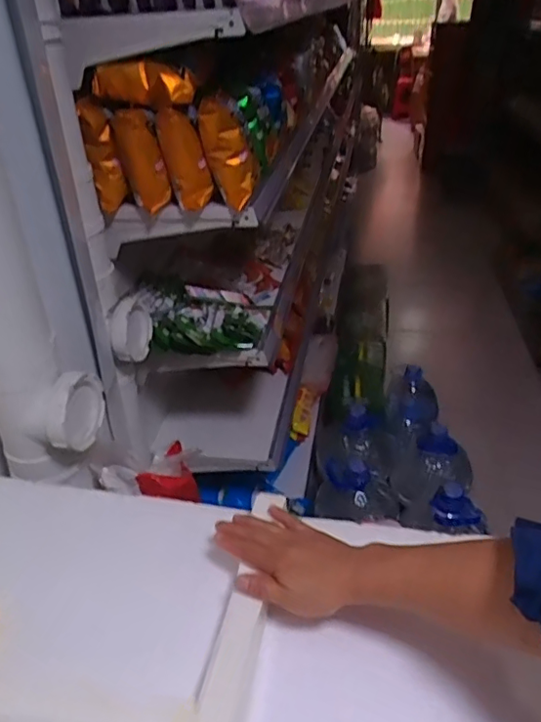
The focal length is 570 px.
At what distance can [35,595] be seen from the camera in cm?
62.8

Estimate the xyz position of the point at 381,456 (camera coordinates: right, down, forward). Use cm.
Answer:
(36.5, 31.5, 187.9)

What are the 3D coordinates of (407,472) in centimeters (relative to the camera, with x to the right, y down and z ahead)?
(45.2, 36.7, 188.2)

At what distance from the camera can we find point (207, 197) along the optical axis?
3.528 ft

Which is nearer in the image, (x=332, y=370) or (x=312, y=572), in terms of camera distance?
(x=312, y=572)

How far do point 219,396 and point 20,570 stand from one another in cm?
105.3

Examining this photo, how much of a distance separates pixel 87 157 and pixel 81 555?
64.6 cm

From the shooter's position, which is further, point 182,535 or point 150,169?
point 150,169

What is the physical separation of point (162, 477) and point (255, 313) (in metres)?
0.461

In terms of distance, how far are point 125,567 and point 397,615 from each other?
1.029 feet

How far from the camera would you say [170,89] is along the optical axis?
957mm

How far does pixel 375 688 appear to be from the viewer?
51.6 centimetres

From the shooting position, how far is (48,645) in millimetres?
570

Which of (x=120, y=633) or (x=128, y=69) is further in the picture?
(x=128, y=69)

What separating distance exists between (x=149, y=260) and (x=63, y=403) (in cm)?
73.8

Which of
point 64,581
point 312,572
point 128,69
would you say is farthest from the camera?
point 128,69

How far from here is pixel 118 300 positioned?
1065 mm

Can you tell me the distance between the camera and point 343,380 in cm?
225.9

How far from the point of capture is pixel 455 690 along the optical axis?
515 millimetres

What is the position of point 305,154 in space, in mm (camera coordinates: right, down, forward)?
(134, -797, 2208)

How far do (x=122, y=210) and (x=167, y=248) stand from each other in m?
0.399

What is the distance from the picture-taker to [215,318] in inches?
49.09

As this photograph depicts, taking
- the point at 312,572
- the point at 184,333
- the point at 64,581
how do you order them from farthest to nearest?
the point at 184,333
the point at 64,581
the point at 312,572
